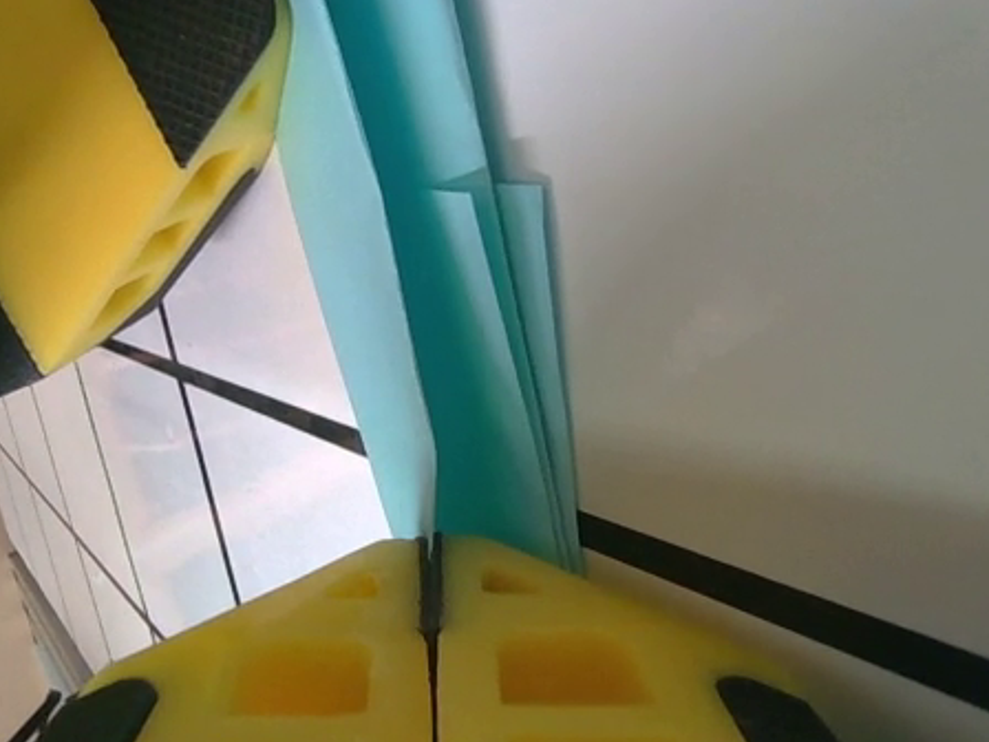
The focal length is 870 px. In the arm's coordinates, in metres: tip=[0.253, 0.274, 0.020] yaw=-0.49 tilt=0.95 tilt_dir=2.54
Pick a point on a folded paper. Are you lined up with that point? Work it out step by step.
Folded paper: pixel (471, 323)
Where the gripper would land, going straight down: (503, 550)
Gap right in the image ≈ 0.000 m
Gap up in the image ≈ 0.030 m
Image right, in the arm's axes = (cos(yaw), sin(yaw)) = (cos(-0.49), sin(-0.49)) = (0.882, -0.471)
Image up, in the arm's axes = (-sin(yaw), cos(yaw)) = (0.471, 0.882)
Move = gap right × image right + gap up × image up = 0.000 × (0.882, -0.471) + 0.030 × (0.471, 0.882) = (0.014, 0.026) m
Target = tip + move = (0.253, 0.274) + (0.014, 0.026) = (0.267, 0.300) m
Length of the move = √(0.014² + 0.026²) = 0.030 m
Lined up (within 0.02 m)? 0.030 ≥ 0.02, so no
